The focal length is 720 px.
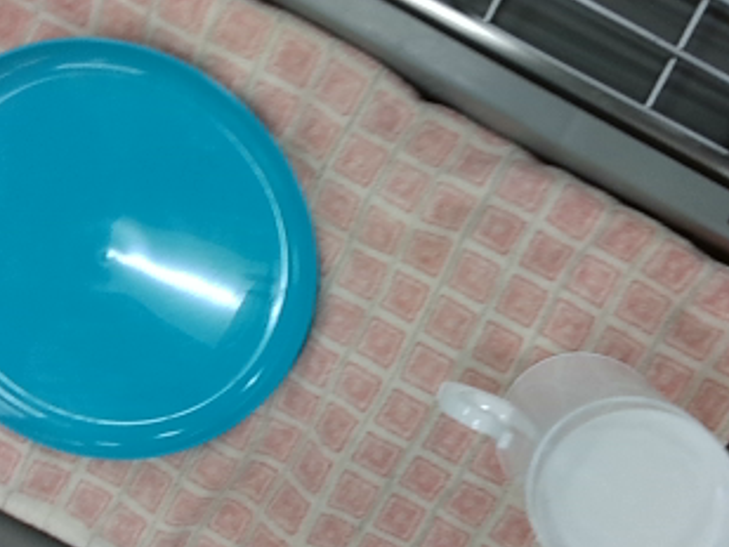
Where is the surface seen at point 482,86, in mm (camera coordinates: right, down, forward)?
(44, -70, 269)

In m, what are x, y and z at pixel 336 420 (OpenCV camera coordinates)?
(-0.012, 0.064, 0.313)

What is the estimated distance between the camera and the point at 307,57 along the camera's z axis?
0.286m

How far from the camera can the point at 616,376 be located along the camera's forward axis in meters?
0.271

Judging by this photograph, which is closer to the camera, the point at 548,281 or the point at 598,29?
the point at 548,281

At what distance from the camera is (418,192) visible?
296 millimetres

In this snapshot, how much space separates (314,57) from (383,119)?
3.6cm

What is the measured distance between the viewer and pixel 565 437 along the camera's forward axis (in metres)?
0.229

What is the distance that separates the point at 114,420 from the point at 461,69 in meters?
0.206

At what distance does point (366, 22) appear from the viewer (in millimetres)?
269

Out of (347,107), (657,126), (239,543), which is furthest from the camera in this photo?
(239,543)

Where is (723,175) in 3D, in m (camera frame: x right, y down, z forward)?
(0.133, -0.036, 0.267)

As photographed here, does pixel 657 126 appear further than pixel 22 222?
No

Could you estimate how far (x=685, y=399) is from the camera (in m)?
0.296

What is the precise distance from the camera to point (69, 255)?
30.8 centimetres

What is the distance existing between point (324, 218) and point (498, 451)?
122mm

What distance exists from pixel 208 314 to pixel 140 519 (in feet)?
0.328

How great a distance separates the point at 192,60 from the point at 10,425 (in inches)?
6.84

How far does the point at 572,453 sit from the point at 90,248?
0.208 metres

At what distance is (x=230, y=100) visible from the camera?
0.939 feet

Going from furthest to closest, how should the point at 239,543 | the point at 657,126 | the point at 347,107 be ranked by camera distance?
the point at 239,543 → the point at 347,107 → the point at 657,126

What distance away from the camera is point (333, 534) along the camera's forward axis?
0.320 m

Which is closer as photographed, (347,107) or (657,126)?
(657,126)
